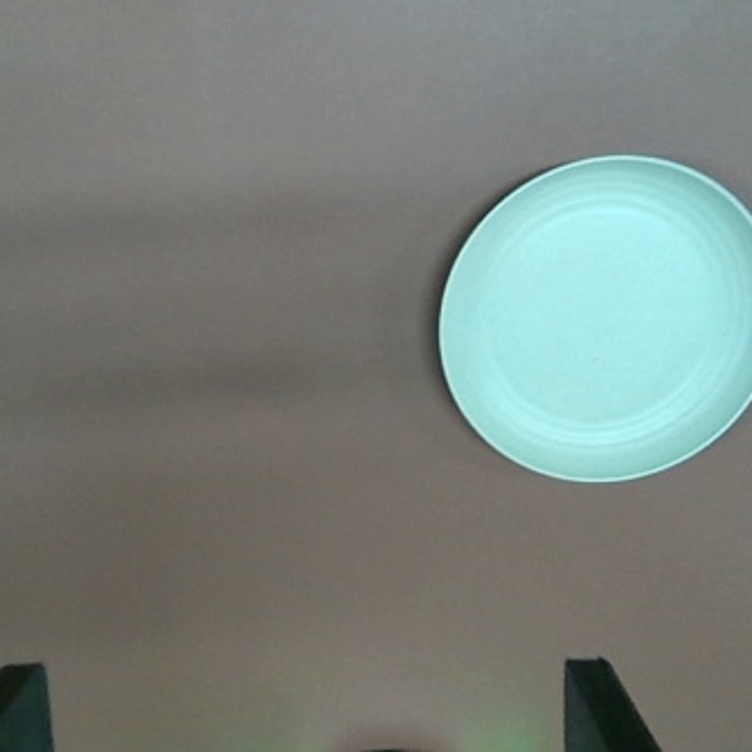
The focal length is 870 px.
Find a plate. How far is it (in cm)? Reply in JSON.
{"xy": [613, 298], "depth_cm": 58.9}
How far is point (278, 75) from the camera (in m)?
0.556
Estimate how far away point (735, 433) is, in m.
0.622
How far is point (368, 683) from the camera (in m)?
0.702
